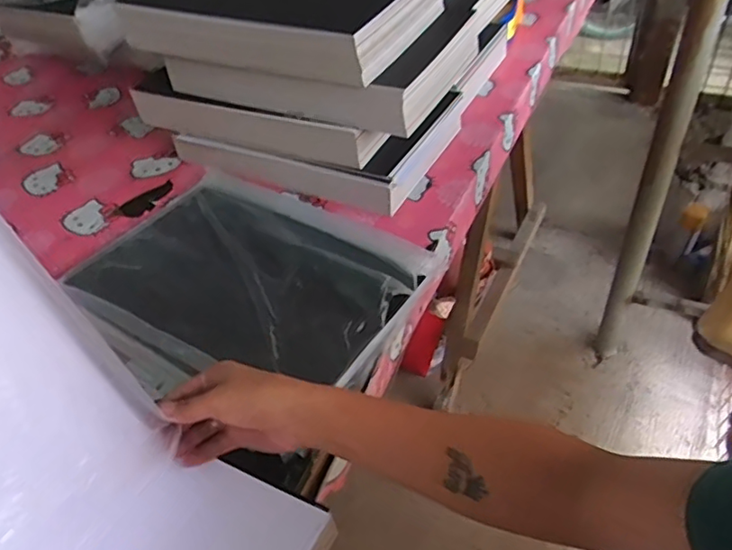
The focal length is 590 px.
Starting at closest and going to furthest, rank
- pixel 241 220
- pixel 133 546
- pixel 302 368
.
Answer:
pixel 133 546, pixel 302 368, pixel 241 220

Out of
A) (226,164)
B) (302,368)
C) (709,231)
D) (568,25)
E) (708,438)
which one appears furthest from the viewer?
(709,231)

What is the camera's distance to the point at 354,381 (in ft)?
1.980

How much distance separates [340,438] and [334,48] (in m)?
0.459

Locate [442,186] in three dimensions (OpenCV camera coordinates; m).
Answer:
(0.112, -0.130, 0.875)

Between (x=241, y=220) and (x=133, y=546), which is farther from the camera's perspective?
(x=241, y=220)

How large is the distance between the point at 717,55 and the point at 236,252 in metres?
1.860

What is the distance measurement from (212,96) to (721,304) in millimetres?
1415

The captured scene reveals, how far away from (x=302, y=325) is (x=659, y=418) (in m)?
1.393

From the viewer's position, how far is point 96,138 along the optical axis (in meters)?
1.056

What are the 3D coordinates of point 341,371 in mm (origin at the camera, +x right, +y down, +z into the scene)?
(-25, 98, 604)

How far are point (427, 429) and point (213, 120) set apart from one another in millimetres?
616

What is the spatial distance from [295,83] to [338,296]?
11.56 inches

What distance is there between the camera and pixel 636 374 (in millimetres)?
1787

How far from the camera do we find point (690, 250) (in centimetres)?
217.0

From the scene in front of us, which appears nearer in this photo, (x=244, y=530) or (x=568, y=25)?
(x=244, y=530)

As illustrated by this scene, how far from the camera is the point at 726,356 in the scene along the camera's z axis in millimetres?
1625

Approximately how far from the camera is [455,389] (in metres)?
1.607

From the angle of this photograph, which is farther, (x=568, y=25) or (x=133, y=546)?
(x=568, y=25)

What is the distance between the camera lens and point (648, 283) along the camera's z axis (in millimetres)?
2004

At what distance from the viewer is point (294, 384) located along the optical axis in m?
0.469

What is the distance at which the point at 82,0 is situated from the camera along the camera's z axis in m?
1.171

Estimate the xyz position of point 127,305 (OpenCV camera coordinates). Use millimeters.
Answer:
(-270, 34, 674)
